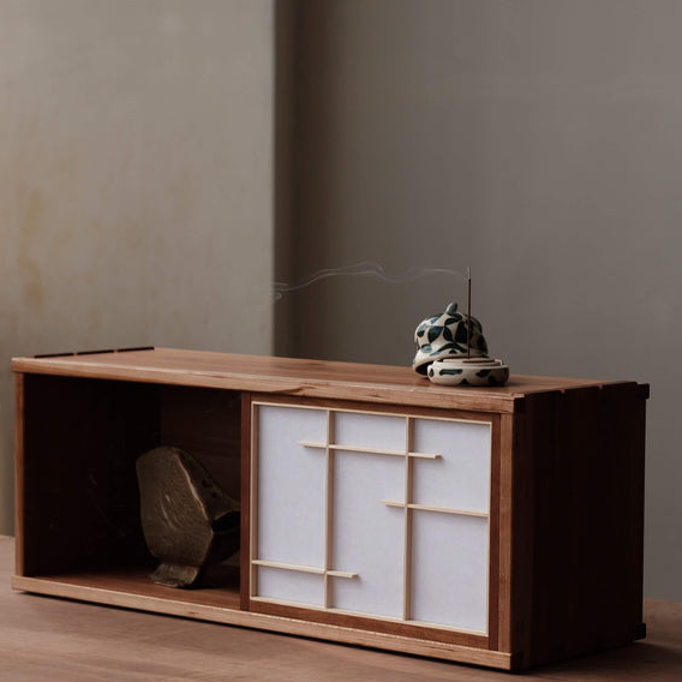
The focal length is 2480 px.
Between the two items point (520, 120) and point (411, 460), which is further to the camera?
point (520, 120)

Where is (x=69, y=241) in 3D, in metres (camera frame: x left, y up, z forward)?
(0.55, 0.20, 5.02)

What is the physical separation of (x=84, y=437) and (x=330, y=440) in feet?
2.63

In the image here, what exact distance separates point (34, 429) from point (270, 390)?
2.01 ft

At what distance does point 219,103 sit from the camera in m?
4.64

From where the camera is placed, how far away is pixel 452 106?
168 inches

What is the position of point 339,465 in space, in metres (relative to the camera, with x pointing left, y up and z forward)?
(0.00, -0.17, 3.41)

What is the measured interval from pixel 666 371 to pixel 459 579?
0.92 m

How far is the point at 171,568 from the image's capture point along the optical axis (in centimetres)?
390

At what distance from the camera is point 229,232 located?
465 centimetres

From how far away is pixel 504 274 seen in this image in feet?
13.8

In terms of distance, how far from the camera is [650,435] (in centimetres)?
403

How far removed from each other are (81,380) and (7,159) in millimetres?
1193

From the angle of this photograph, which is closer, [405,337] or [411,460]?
[411,460]

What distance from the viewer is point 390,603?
3.33 metres

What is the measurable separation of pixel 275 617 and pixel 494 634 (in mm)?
456

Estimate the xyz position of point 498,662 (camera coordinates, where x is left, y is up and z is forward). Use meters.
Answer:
(-0.20, -0.41, 3.15)

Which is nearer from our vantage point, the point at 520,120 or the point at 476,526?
the point at 476,526

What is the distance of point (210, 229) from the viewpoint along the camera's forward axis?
15.4ft

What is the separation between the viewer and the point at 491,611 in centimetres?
314

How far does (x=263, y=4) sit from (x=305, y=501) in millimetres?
1358
